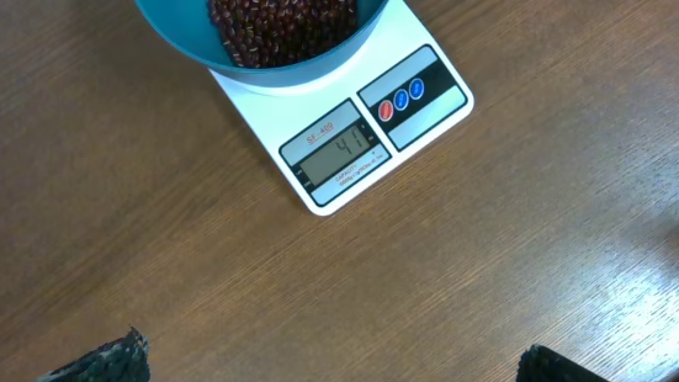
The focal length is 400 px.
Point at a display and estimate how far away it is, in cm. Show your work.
Location: (348, 146)
Opposite edges: (307, 175), (362, 135)
Apparent size = √((362 − 307)² + (175 − 135)²) = 68 px
Real size ≈ 5.1 cm
Depth = focal length × real size ÷ apparent size = 400 × 5.1 ÷ 68 = 30.0 cm
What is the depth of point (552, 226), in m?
0.309
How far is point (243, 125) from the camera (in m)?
0.326
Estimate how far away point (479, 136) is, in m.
0.318
